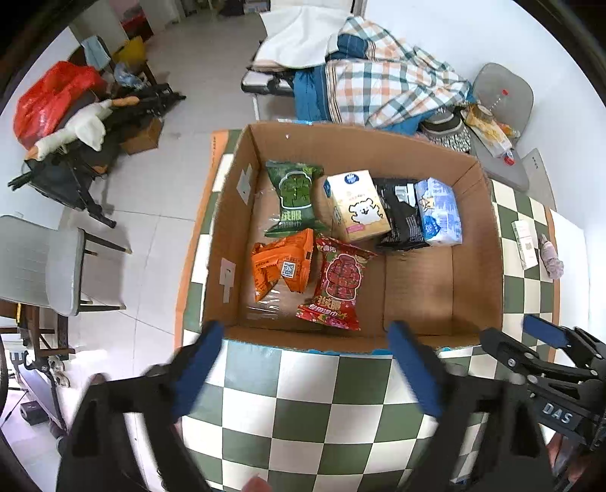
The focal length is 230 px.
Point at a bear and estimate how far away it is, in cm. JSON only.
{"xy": [358, 206], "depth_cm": 29.1}
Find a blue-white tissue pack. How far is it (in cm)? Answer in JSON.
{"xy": [439, 212], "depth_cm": 28.8}
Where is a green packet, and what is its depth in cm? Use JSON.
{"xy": [295, 196], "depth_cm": 28.6}
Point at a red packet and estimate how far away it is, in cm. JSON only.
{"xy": [339, 285], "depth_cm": 28.2}
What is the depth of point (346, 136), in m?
0.26
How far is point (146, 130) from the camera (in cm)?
110.1
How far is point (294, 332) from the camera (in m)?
0.29
